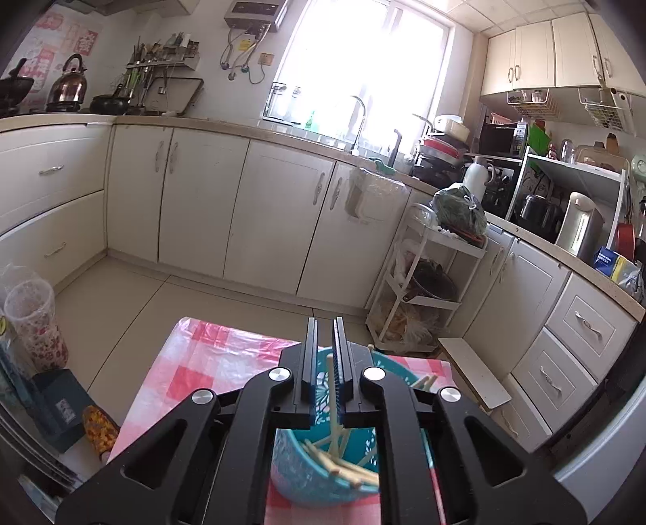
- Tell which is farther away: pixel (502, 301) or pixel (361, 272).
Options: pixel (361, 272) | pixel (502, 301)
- pixel (361, 272)
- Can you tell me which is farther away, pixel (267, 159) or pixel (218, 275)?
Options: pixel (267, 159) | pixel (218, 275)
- pixel (218, 275)
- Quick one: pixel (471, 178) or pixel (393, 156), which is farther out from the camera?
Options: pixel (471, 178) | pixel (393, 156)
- pixel (393, 156)
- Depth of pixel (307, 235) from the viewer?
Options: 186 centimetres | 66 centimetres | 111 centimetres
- 111 centimetres
